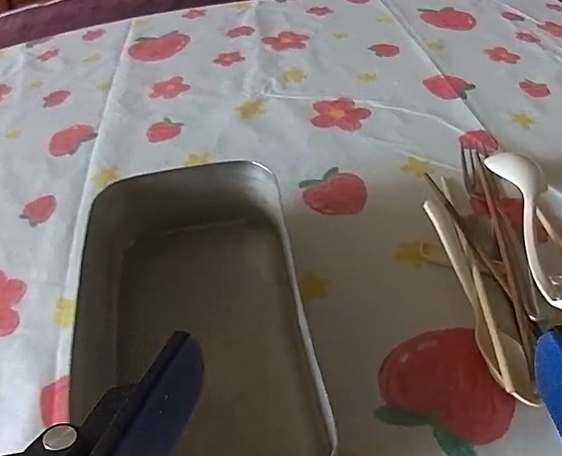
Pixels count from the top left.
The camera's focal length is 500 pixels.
Input: So how far away from us is pixel (103, 199) in this picture?
Output: 31.0cm.
Input: What is the depth value of pixel (320, 83)?
Output: 48.8cm.
Input: Work out how far pixel (249, 25) is from the camera's viewpoint.
Output: 60.7cm.
Input: Next: depth of pixel (258, 63) minus depth of pixel (559, 376).
Output: 43.1cm.
Input: Depth-wise, which is further back, pixel (103, 371) or pixel (330, 421)?
Output: Pixel (103, 371).
